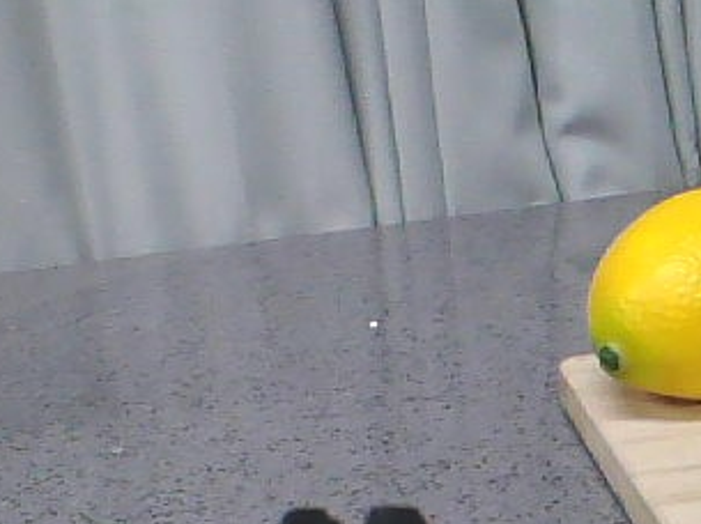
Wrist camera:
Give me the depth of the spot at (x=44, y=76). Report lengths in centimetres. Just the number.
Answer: 71.8
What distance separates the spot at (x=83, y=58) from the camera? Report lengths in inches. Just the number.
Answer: 28.2
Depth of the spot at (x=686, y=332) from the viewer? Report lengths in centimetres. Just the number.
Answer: 35.2
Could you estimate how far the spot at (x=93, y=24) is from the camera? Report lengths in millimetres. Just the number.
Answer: 711
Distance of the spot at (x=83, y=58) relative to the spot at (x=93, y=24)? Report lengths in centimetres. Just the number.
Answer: 2.2
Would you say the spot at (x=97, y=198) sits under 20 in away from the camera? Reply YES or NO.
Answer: NO.
